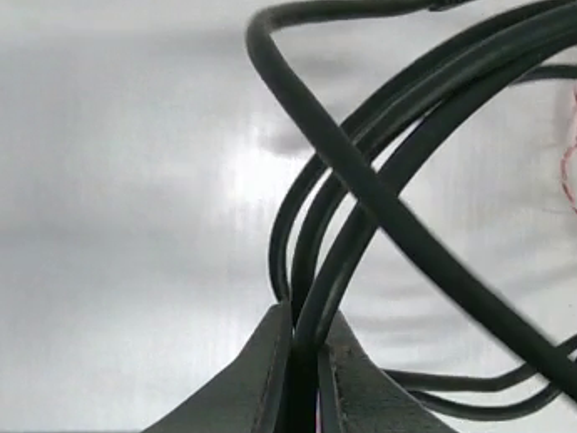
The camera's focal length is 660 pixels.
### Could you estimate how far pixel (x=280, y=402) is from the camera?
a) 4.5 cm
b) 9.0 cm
b

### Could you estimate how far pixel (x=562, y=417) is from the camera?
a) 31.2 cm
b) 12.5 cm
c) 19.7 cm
a

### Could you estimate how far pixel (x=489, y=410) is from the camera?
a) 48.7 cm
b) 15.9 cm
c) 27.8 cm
c

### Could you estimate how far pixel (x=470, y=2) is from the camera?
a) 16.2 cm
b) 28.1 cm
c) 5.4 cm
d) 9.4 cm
b

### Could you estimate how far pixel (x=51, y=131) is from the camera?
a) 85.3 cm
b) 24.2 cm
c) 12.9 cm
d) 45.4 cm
b

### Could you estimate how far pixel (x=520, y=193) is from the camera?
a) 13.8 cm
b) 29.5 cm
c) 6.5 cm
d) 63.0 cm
b

